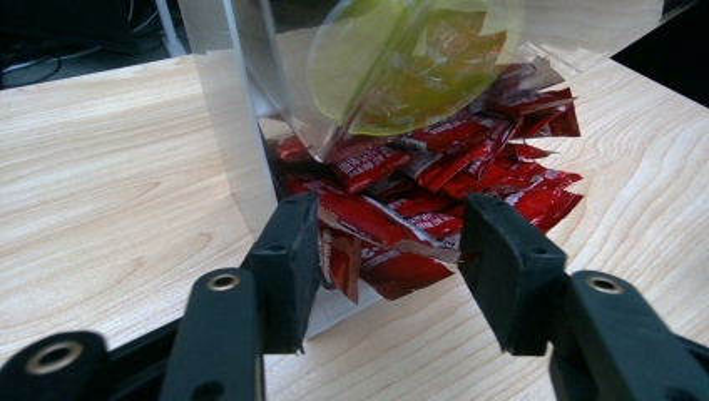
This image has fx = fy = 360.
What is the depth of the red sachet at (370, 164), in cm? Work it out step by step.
Actual span ≈ 2.3 cm
Edges: (340, 180), (399, 151)
Span in pixels = √((399 − 340)² + (180 − 151)²) = 66 px
Depth = focal length × actual span / span in pixels = 360 × 2.3 / 66 = 12.5 cm
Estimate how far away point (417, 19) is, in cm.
7.7
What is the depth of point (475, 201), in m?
0.095
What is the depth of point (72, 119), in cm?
30.3
